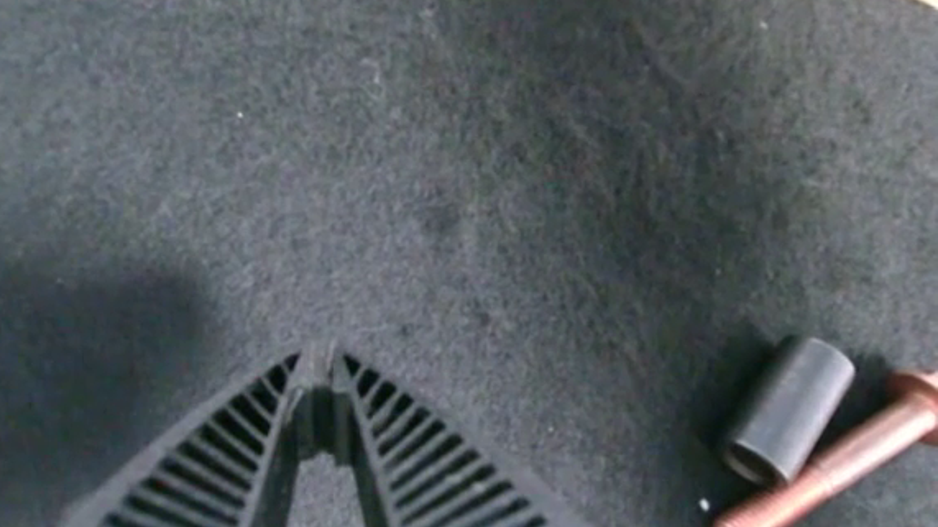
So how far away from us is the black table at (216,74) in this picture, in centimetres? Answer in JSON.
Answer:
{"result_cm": 15.7}
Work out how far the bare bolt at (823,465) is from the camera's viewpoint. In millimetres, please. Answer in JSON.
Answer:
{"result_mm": 168}
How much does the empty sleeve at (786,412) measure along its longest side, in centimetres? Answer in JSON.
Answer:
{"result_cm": 3.6}
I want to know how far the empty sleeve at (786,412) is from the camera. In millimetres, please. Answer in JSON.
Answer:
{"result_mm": 162}
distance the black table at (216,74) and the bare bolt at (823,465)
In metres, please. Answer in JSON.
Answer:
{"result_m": 0.158}
